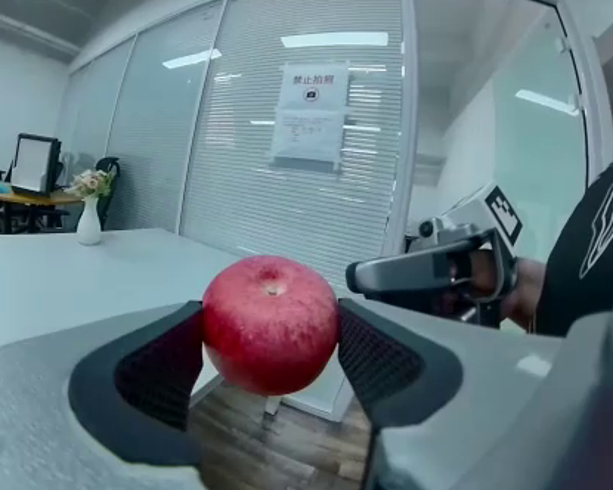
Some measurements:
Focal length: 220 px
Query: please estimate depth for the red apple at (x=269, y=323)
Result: Maybe 86 millimeters.
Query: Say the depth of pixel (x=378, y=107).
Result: Its depth is about 819 millimeters.
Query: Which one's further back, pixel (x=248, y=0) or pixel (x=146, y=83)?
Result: Pixel (x=146, y=83) is farther.
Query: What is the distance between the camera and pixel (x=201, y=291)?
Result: Close to 662 millimeters.
